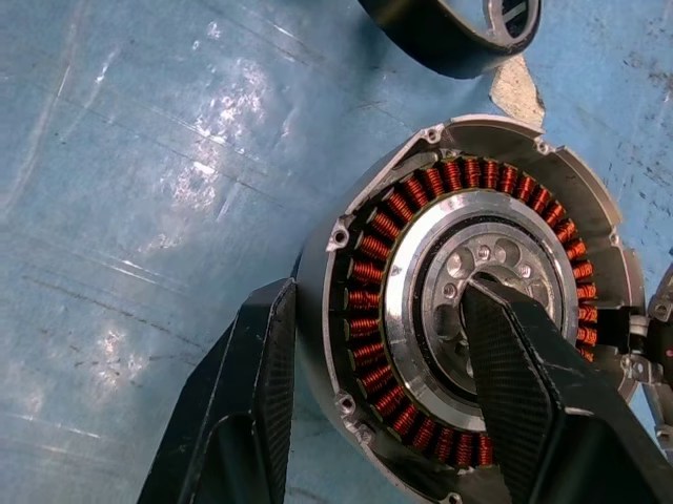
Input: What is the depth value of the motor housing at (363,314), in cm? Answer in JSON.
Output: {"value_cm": 9.5}
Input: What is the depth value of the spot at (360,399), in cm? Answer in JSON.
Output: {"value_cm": 9.3}
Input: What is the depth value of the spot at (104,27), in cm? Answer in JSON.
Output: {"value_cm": 10.1}
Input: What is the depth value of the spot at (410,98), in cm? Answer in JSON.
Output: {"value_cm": 13.0}
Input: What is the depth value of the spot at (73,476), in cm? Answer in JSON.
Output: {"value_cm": 9.3}
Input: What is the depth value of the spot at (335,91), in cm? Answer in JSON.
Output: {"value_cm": 12.1}
